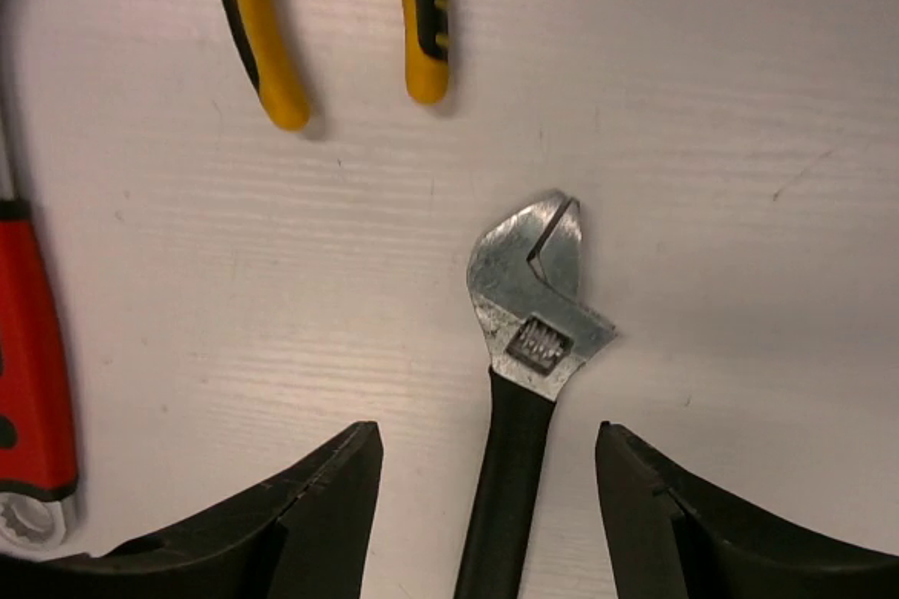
Input: Suppose the robot spins its wrist half a turn around the camera's viewing axis. Would the red-handled adjustable wrench at (39, 466) then appear left or right of the black-handled wrench at (523, 271)?
[A] left [B] right
Output: B
Input: In a mirrored, selfie-style preview of this shot, which way from the red-handled adjustable wrench at (39, 466) is the black handle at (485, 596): left or right?
[A] right [B] left
Output: B
Input: If a banner gradually covered the image from the top down, which of the black-handled wrench at (523, 271) or the red-handled adjustable wrench at (39, 466) would be hidden first?
[A] the black-handled wrench [B] the red-handled adjustable wrench
Output: A
Input: With a dark bar growing down from the image's top, would the black handle stay uncovered longer than the red-handled adjustable wrench at (39, 466)?
[A] yes [B] no
Output: A
Input: Reading the image from its top edge downward, does the black-handled wrench at (523, 271) come before the black handle?
[A] yes [B] no
Output: A
